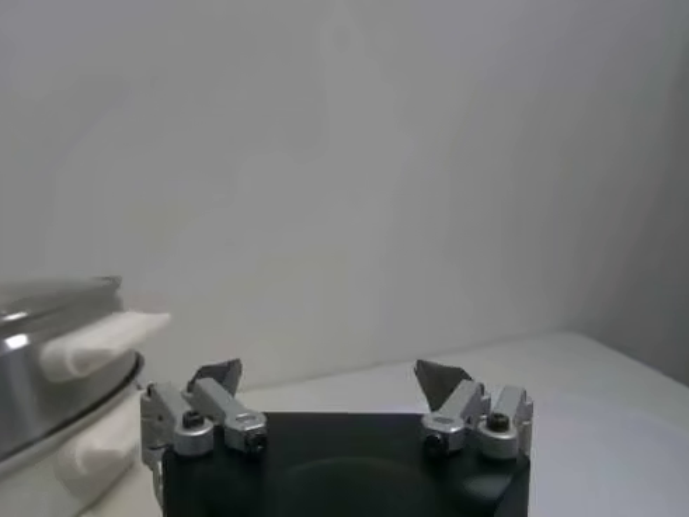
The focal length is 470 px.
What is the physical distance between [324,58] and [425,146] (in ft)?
0.574

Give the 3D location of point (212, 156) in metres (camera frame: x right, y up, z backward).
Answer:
(-0.180, 0.138, -0.621)

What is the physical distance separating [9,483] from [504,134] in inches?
24.38

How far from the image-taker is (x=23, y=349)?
0.758ft

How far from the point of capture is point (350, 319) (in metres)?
0.651

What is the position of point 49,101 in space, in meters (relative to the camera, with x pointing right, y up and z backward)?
(-0.405, 0.215, -0.608)

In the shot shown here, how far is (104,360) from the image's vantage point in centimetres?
24.3

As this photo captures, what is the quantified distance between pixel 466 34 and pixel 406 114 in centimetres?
12.4

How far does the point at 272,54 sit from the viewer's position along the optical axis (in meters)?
0.605

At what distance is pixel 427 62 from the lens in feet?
2.005

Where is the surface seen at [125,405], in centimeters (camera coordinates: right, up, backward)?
(-14.4, -9.6, -29.3)

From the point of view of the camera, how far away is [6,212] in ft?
2.054

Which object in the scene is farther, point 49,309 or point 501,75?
point 501,75

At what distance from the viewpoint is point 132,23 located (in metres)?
0.599

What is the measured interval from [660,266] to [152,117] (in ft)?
2.343

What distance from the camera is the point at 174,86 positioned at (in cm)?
60.9

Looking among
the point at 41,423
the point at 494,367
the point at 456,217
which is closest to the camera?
the point at 41,423

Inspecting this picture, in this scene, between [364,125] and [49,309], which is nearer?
[49,309]

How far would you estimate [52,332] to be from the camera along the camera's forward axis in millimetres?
248

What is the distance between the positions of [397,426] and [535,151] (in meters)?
0.560

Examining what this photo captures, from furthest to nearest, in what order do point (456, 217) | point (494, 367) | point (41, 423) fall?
point (456, 217), point (494, 367), point (41, 423)

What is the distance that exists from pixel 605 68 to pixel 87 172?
0.700 meters

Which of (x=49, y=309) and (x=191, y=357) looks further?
(x=191, y=357)
